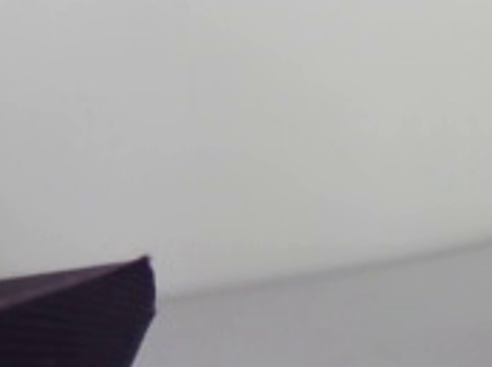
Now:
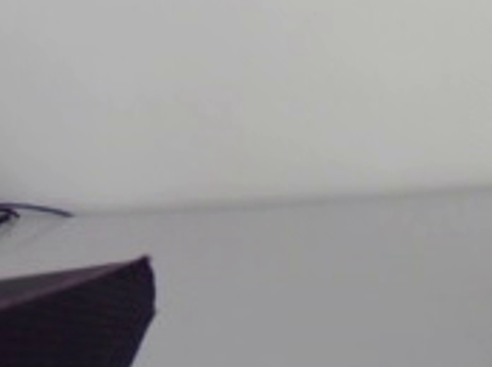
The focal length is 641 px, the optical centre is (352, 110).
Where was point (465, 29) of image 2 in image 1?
[455, 86]
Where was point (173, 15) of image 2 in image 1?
[159, 103]
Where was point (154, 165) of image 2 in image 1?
[156, 255]
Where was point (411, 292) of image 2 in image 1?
[429, 365]
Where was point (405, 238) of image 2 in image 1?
[418, 307]
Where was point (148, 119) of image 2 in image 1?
[145, 211]
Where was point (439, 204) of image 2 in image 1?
[449, 266]
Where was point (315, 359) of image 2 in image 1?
out of view
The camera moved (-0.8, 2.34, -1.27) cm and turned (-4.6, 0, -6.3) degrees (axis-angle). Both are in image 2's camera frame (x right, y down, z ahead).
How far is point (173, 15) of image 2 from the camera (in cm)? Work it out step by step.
In image 1: (159, 103)
Lens distortion: too large to triangulate
Depth ≈ 75.7 cm
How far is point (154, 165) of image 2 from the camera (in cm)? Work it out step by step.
In image 1: (156, 255)
Lens distortion: too large to triangulate
Depth ≈ 78.9 cm
